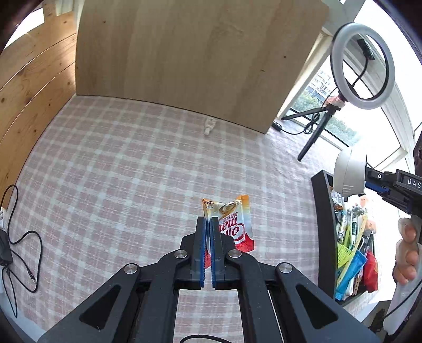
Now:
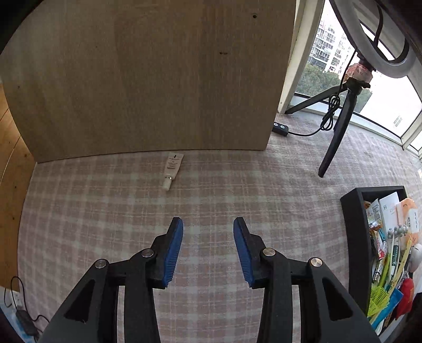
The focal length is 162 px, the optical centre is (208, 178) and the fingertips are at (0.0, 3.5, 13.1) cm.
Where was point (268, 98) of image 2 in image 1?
[275, 104]
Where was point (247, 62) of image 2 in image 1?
[271, 79]
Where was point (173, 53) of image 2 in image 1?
[238, 60]
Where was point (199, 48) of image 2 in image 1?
[252, 63]
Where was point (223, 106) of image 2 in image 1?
[251, 100]
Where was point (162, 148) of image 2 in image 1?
[204, 112]
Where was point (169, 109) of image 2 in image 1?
[221, 89]
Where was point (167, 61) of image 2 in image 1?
[233, 63]
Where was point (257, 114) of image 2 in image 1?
[267, 109]
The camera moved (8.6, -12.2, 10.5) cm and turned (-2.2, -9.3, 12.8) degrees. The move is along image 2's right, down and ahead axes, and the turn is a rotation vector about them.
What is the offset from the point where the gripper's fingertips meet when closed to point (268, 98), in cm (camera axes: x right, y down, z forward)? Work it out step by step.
In image 1: (275, 104)
Lens distortion: too large to triangulate
Estimated depth ≈ 19.0 cm
Right of the camera ≈ 8.2 cm
Down from the camera ≈ -10.9 cm
From the fingertips = (right, down, depth) − fingertips = (8.2, -10.9, 19.0) − (0.0, 3.5, 13.1) = (8.2, -14.4, 5.9) cm
Would closing now pinch that exact spot? no
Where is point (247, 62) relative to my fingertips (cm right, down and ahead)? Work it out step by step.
In image 1: (271, 79)
Lens distortion: too large to triangulate
Estimated depth ≈ 15.2 cm
Right of the camera ≈ 4.6 cm
Down from the camera ≈ -13.9 cm
From the fingertips = (right, down, depth) − fingertips = (4.6, -13.9, 15.2) − (0.0, 3.5, 13.1) = (4.6, -17.4, 2.1) cm
Would closing now pinch that exact spot? no
